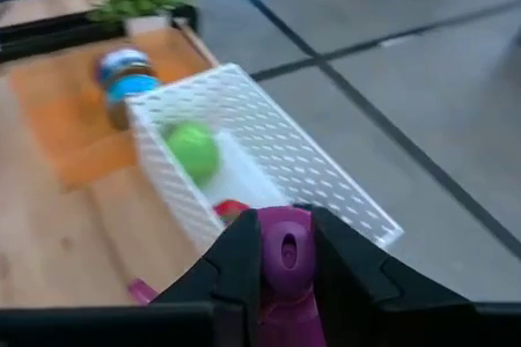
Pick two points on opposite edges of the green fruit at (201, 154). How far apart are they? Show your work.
Physical span ≈ 7.5 cm
Edges: (178, 123), (216, 173)
Span in the image = √((216 − 178)² + (173 − 123)²) = 63 px
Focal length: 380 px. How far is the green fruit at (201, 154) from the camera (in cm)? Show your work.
Depth = focal length × physical span / span in the image = 380 × 7.5 / 63 = 45.2 cm
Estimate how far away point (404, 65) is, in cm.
223.4
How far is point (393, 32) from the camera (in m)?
2.45
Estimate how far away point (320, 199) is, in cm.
43.1
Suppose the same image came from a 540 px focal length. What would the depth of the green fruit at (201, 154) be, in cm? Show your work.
Depth = focal length × physical span / span in the image = 540 × 7.5 / 63 = 64.3 cm
